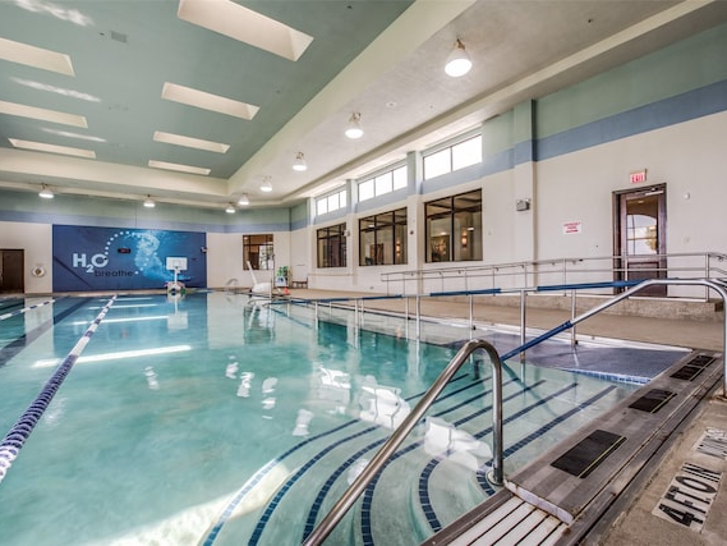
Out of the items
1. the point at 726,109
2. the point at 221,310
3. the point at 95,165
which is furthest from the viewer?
the point at 95,165

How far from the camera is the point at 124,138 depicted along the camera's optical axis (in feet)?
32.3

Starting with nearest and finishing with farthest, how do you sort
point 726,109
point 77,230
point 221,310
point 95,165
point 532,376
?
1. point 532,376
2. point 726,109
3. point 221,310
4. point 95,165
5. point 77,230

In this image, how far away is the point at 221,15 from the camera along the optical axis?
17.9ft

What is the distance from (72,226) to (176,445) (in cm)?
1653

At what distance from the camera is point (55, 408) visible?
106 inches

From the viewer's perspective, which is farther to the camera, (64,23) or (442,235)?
(442,235)

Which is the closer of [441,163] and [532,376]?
[532,376]

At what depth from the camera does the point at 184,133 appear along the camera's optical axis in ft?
31.6

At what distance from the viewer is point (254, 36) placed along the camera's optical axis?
5792 mm

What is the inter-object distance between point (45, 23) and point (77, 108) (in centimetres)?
310

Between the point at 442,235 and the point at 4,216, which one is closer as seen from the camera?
the point at 442,235

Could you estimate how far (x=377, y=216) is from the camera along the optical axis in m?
11.9

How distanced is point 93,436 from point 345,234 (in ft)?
37.0

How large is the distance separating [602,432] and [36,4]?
8158 mm

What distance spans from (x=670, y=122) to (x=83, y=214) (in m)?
18.9

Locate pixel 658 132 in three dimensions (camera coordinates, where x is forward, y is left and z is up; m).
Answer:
(5.50, -4.71, 2.24)

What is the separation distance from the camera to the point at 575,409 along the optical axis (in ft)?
8.10

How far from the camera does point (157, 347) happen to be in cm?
479

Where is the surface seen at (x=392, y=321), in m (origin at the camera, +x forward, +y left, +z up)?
(6.66, -0.57, -0.94)

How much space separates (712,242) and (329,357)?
5.73m

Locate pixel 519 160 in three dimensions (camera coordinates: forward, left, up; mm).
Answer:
(7170, -3237, 2336)

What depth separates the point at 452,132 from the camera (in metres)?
8.57
